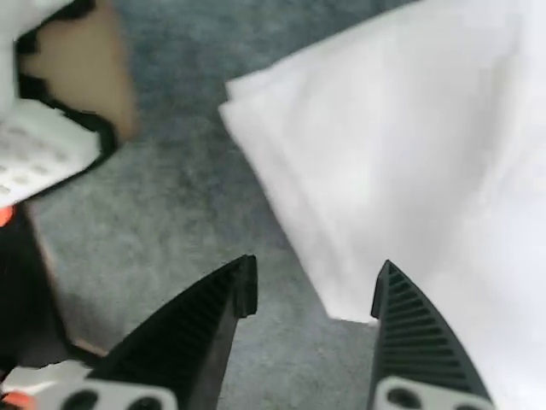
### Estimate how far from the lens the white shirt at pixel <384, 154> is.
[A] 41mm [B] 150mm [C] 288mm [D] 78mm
[B] 150mm

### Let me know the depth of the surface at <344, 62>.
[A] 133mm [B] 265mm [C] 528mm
[A] 133mm

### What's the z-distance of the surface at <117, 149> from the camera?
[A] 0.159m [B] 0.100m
[A] 0.159m

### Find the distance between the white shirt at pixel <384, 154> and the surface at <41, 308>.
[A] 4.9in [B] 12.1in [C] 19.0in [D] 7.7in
[D] 7.7in

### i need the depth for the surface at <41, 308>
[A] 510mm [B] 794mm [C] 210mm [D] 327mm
[C] 210mm

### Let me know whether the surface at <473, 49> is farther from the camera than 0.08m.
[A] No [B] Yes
[B] Yes

